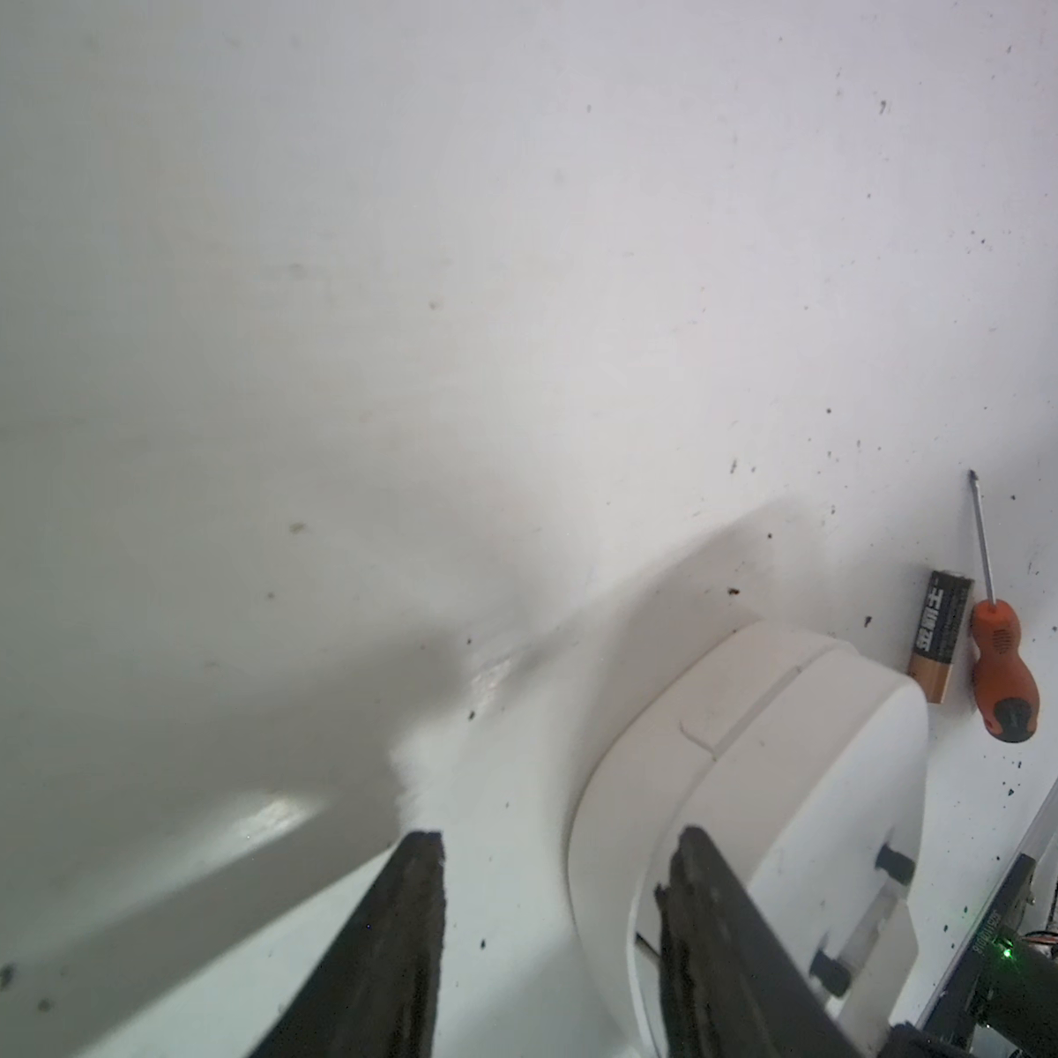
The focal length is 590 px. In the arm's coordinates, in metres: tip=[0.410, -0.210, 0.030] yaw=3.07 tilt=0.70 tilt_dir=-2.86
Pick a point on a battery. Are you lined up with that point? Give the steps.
Battery: pixel (938, 637)
Going straight down, the gripper lands at: (492, 788)
Error right in the image ≈ 0.199 m
Error up in the image ≈ -0.026 m (as if seen from straight overhead; perspective puts the point's pixel above the landing spot)
Image right, in the arm's axes = (cos(yaw), sin(yaw)) = (cos(3.07), sin(3.07)) = (-0.997, 0.072)
Image up, in the arm's axes = (-sin(yaw), cos(yaw)) = (-0.072, -0.997)
Move = error right · image right + error up · image up = 0.199 · (-0.997, 0.072) + (-0.026) · (-0.072, -0.997) = (-0.197, 0.040) m
New position = tip + move = (0.410, -0.210) + (-0.197, 0.040) = (0.213, -0.170) m
Distance to move = √((-0.197)² + 0.040²) = 0.201 m
Lined up (within 0.02 m)? 0.201 ≥ 0.02, so no
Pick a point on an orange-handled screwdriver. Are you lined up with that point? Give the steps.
Orange-handled screwdriver: pixel (1000, 672)
Going straight down, the gripper lands at: (492, 788)
Error right in the image ≈ 0.278 m
Error up in the image ≈ -0.064 m (as if seen from straight overhead; perspective puts the point's pixel above the landing spot)
Image right, in the arm's axes = (cos(yaw), sin(yaw)) = (cos(3.07), sin(3.07)) = (-0.997, 0.072)
Image up, in the arm's axes = (-sin(yaw), cos(yaw)) = (-0.072, -0.997)
Move = error right · image right + error up · image up = 0.278 · (-0.997, 0.072) + (-0.064) · (-0.072, -0.997) = (-0.273, 0.084) m
New position = tip + move = (0.410, -0.210) + (-0.273, 0.084) = (0.137, -0.126) m
Distance to move = √((-0.273)² + 0.084²) = 0.286 m
Lined up (within 0.02 m)? 0.286 ≥ 0.02, so no
